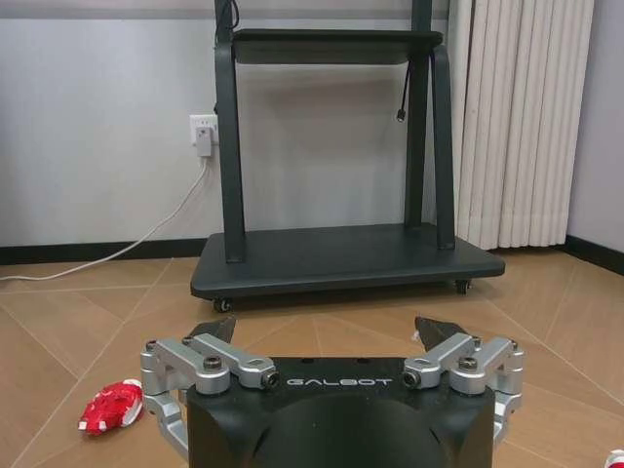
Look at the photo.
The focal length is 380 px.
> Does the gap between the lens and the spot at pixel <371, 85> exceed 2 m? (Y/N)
N
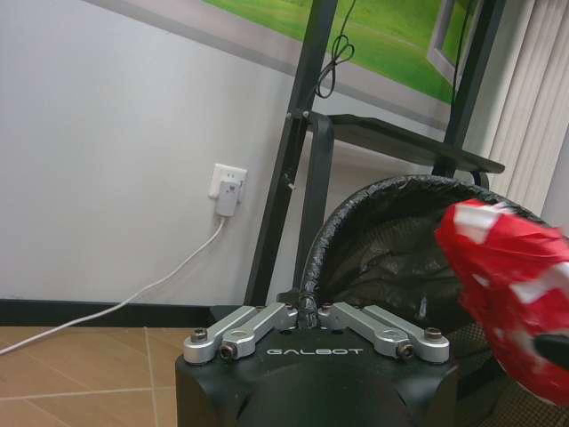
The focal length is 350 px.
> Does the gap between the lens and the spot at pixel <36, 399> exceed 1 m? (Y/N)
N
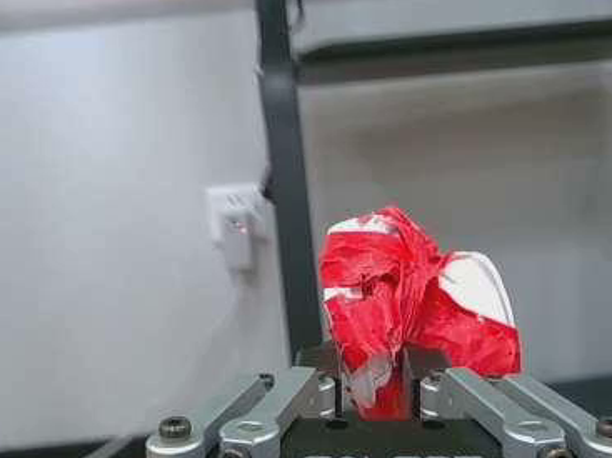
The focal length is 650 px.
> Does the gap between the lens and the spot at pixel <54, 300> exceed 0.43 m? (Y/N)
Y
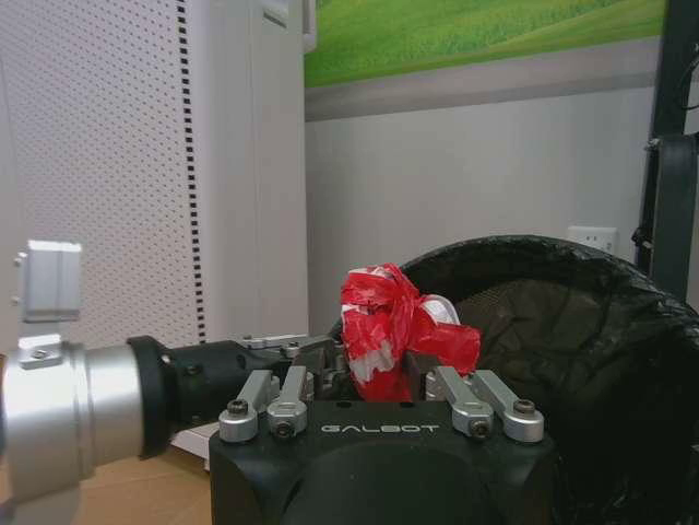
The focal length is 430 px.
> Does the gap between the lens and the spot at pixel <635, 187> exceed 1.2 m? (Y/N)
N
